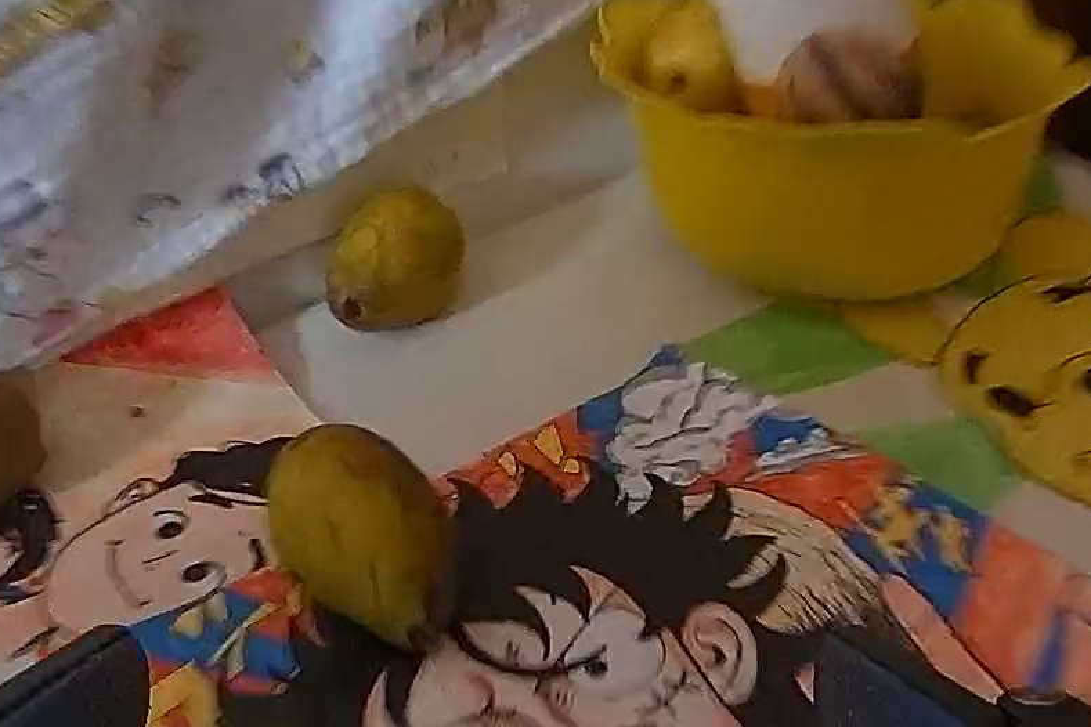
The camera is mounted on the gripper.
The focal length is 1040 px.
What gripper opening do I need for the big yellow fruit at 357,521 (inches)? Roughly is fine.
Answer:
2 inches
length the big yellow fruit at 357,521 please
(Unit: inches) Roughly is fine.
Answer:
3 inches
I want to know how far the big yellow fruit at 357,521 is from the camera. (Unit: inches) Roughly is fine.
Answer:
11 inches
